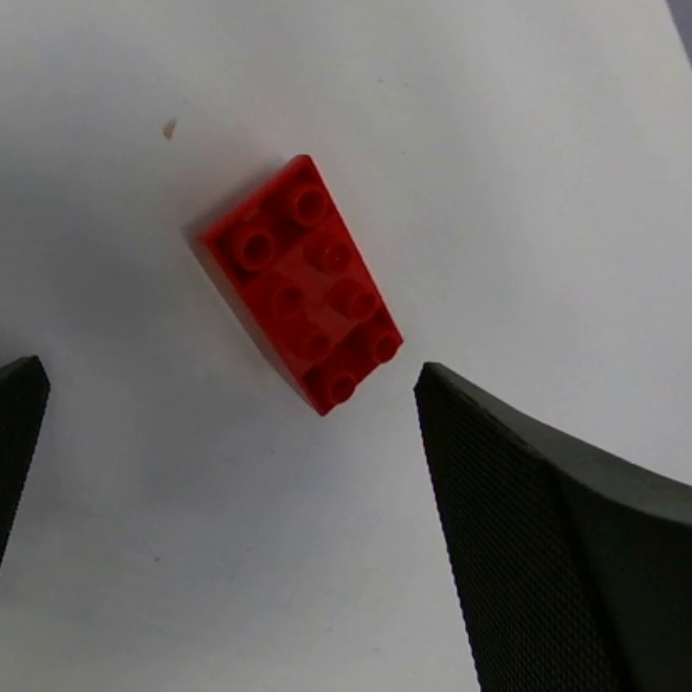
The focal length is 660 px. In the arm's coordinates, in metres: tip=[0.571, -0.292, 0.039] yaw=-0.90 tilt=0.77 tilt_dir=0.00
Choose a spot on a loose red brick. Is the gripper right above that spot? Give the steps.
Loose red brick: at (303, 284)
Spot straight below the gripper: (187, 341)
Error right in the image ≈ 0.022 m
Error up in the image ≈ 0.016 m
Image right, in the arm's axes = (cos(yaw), sin(yaw)) = (cos(-0.90), sin(-0.90)) = (0.622, -0.783)
Image up, in the arm's axes = (-sin(yaw), cos(yaw)) = (0.783, 0.622)
Move = error right * image right + error up * image up = 0.022 * (0.622, -0.783) + 0.016 * (0.783, 0.622) = (0.026, -0.007) m
Target = tip + move = (0.571, -0.292) + (0.026, -0.007) = (0.597, -0.299) m
Length of the move = sqrt(0.026^2 + (-0.007)^2) = 0.027 m
Lined up (within 0.02 m)? 0.027 >= 0.02, so no
